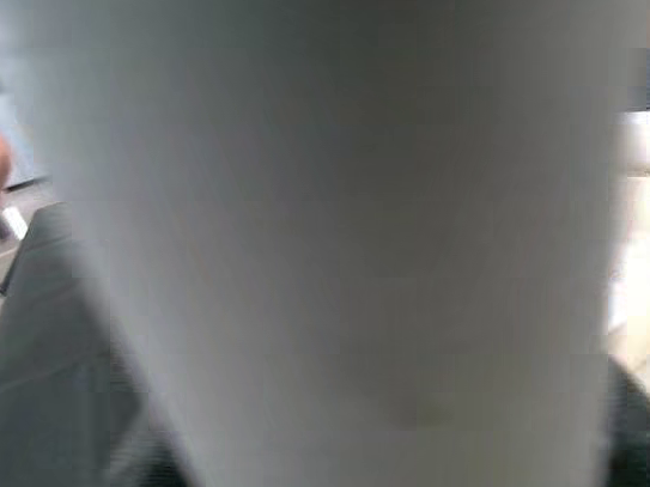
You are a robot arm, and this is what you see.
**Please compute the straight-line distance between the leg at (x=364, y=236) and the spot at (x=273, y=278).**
10 mm.

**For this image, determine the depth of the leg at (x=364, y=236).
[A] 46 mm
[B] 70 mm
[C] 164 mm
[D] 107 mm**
[A]

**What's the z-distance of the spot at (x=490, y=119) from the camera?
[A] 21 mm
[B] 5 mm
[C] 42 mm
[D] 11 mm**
[C]

